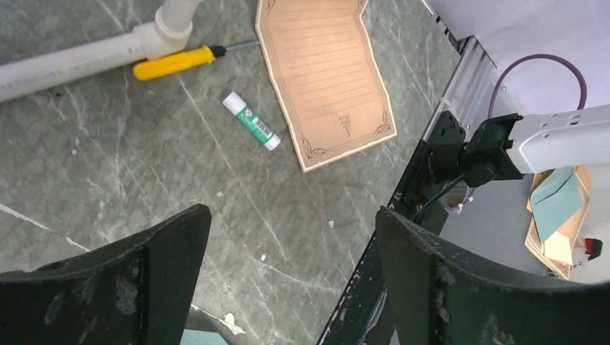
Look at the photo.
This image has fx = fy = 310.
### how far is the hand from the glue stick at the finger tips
24.0 cm.

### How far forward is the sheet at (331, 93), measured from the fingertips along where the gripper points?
29.0 cm.

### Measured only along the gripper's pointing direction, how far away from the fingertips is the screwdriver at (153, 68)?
20.2 cm.

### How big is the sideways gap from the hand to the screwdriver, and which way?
Left 15.1 cm.

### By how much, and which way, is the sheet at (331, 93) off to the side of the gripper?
Right 4.2 cm.

